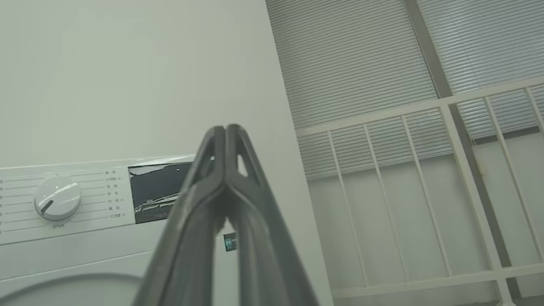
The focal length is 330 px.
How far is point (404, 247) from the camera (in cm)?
168.4
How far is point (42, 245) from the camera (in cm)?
40.2
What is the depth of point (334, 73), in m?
1.841
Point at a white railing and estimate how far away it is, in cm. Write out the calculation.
Pixel: (497, 273)
Endpoints: (477, 90), (519, 276)
Apparent span = √((519 - 477)² + (276 - 90)²) = 191 px
Real span ≈ 88.8 cm
Distance = focal length × real span / apparent span = 330 × 88.8 / 191 = 153.4 cm
